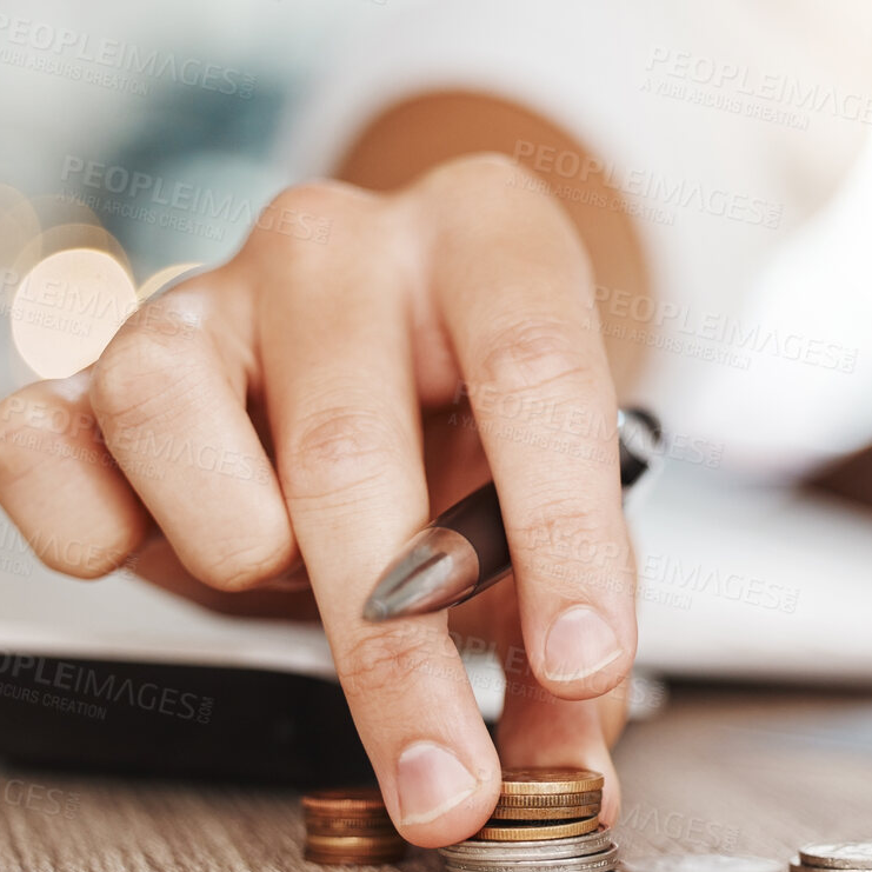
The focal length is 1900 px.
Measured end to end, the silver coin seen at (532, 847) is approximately 2.4 centimeters.
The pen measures 1.3 centimeters across.
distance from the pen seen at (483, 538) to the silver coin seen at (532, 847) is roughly 4.9 centimeters
